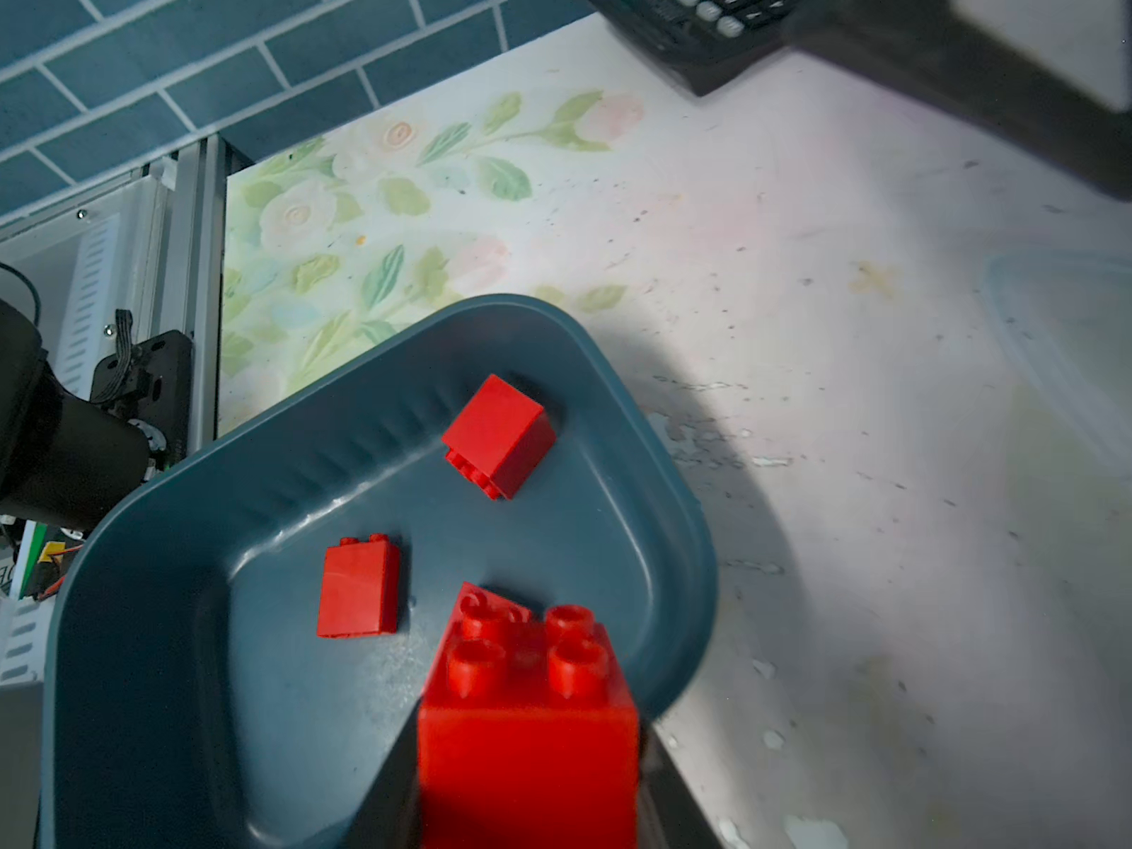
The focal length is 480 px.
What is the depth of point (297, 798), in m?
0.21
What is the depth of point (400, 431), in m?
0.25
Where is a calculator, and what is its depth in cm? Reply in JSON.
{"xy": [708, 37], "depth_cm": 29.4}
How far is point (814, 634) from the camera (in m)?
0.19
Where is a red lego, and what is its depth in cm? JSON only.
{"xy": [501, 437], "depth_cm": 21.1}
